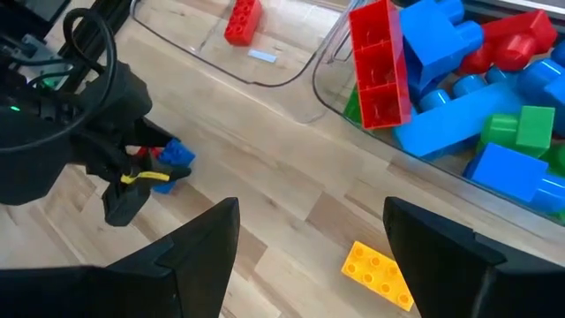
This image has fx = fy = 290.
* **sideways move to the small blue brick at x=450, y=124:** 134mm to the right
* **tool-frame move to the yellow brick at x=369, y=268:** 63mm to the right, 128mm down, 114mm forward
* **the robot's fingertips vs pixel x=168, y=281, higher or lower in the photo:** higher
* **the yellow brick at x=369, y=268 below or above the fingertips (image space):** below
